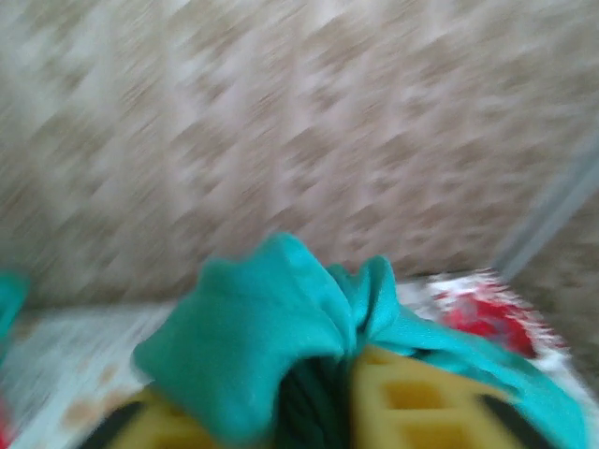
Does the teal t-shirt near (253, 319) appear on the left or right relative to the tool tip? left
